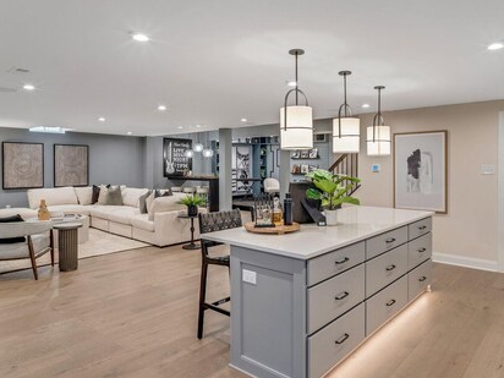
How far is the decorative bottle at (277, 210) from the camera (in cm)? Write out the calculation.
Edge pixels: (277, 196), (277, 225)
True size: about 23.3 cm
Size in the image = 225 - 196 = 29 px
Focal length: about 370 px
Depth = focal length * true size / size in the image = 370 * 23.3 / 29 = 297.3 cm
